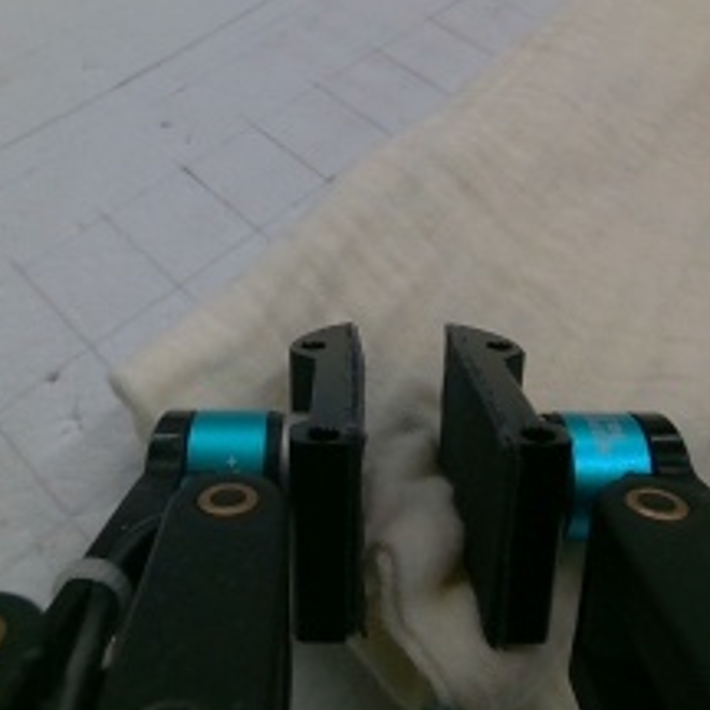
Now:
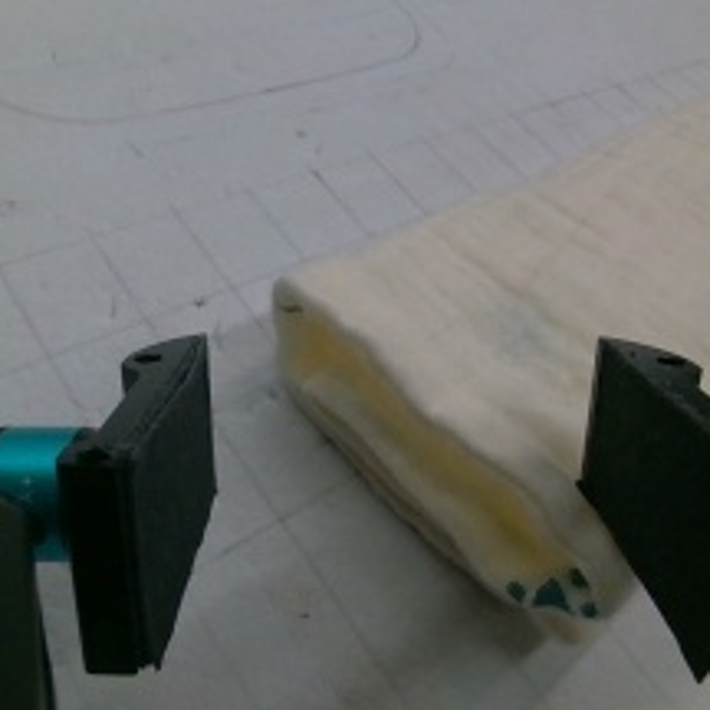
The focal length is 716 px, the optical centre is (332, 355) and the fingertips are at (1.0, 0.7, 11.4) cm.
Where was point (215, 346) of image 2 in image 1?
[74, 426]
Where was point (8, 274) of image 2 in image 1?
out of view
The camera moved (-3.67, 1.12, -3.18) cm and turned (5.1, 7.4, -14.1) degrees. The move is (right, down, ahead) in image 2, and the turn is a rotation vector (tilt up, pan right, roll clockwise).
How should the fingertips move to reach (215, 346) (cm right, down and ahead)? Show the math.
Same point in image 1: (74, 426)
Lens distortion: small
Corrected for the turn = (74, 426) rotated by (-5.1, -7.4, 14.1) degrees = (-57, 415)
Shift in x = -57 - 215 = -272 px
Pixels from centre = -57 - 332 = -389 px
Depth = (focal length * move right - pixels from centre * move ahead) / shift = (716 * (-3.67) - (-389) * (-3.18)) / (-272) = (-2627.72 - 1237.02) / (-272) = -3864.74 / (-272) = 14.2 cm
Right of the camera = (x - centre x) * depth / focal length = (215 - 332) * 14.2 / 716 = -2.3 cm
Down from the camera = (y - centre y) * depth / focal length = (346 - 355) * 14.2 / 716 = -0.2 cm
From the fingertips = (right, down, depth) - fingertips = (-2.3, -0.2, 14.2) - (1.0, 0.7, 11.4) = (-3.3, -0.9, 2.8) cm
If I closed now, would that point be between the fingertips? no
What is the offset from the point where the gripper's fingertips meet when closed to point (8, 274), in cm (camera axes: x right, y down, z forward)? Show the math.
Same point in image 1: out of view, so can't triangulate
Estimated depth ~ 13.9 cm
Right of the camera = (x - centre x) * depth / focal length = (8 - 332) * 13.9 / 716 = -6.3 cm
Down from the camera = (y - centre y) * depth / focal length = (274 - 355) * 13.9 / 716 = -1.6 cm
From the fingertips = (right, down, depth) - fingertips = (-6.3, -1.6, 13.9) - (1.0, 0.7, 11.4) = (-7.3, -2.3, 2.5) cm
If I closed now, would that point be between the fingertips? no
